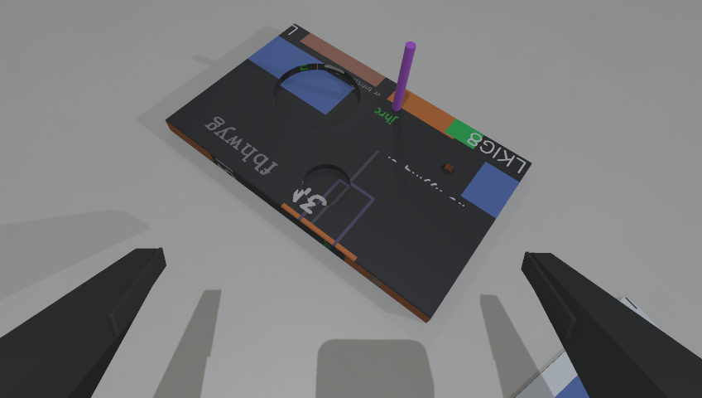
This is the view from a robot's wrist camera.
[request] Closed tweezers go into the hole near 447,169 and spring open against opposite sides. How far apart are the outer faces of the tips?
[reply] 0.007 metres.
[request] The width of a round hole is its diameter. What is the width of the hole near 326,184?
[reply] 0.024 metres.
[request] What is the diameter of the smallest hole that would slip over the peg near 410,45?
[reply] 0.005 metres.
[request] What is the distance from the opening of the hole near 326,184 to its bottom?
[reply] 0.004 metres.
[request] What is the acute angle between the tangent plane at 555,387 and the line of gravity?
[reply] 90 degrees.
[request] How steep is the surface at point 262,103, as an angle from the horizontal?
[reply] 0 degrees.
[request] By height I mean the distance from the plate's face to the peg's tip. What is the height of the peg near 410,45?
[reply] 0.042 metres.
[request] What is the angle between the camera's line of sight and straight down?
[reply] 29 degrees.
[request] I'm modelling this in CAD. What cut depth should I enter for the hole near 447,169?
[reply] 0.005 metres.
